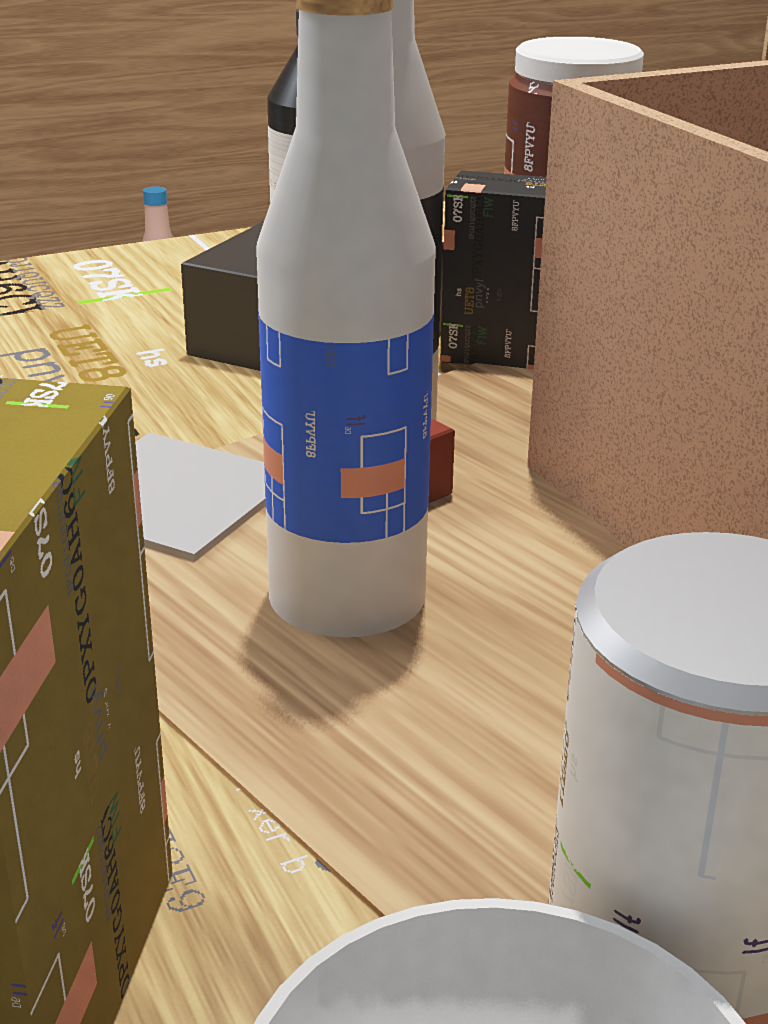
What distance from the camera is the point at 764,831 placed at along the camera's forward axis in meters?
0.310

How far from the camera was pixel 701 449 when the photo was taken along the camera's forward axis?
504 millimetres

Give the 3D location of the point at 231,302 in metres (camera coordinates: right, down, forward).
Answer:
(-0.078, -0.108, 0.711)

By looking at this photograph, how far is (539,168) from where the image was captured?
79.6 centimetres

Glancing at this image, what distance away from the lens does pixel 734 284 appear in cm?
46.8

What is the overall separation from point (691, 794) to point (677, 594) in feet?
0.155

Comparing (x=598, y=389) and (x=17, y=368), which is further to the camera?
(x=17, y=368)

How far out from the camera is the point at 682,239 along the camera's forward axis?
489 millimetres

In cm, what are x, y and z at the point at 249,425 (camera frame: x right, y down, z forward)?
(-6.5, -4.2, 66.5)

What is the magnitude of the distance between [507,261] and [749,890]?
437mm

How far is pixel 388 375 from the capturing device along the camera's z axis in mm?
458

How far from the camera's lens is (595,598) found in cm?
32.5

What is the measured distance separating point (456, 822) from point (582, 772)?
9.6 cm

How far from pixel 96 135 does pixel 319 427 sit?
8.622ft

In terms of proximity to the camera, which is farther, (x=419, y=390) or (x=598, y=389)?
(x=598, y=389)

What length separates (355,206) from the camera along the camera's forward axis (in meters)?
0.435

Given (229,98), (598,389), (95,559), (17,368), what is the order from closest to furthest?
1. (95,559)
2. (598,389)
3. (17,368)
4. (229,98)

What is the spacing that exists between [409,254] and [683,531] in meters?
0.160

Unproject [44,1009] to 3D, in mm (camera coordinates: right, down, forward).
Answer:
(-74, 108, 301)

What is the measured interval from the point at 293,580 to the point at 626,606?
7.86 inches

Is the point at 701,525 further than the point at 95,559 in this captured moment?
Yes

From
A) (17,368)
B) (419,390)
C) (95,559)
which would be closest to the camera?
(95,559)

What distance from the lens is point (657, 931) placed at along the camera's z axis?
330 mm
